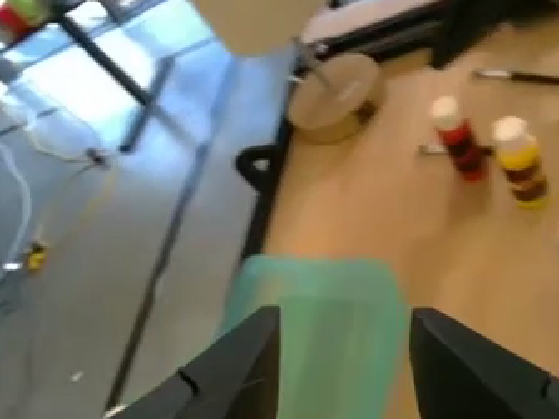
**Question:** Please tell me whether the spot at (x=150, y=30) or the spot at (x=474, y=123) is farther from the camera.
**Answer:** spot at (x=150, y=30)

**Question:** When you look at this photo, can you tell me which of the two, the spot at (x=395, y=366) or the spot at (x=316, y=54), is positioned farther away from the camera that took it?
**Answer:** spot at (x=316, y=54)

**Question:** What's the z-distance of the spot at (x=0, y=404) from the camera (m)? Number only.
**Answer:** 2.303

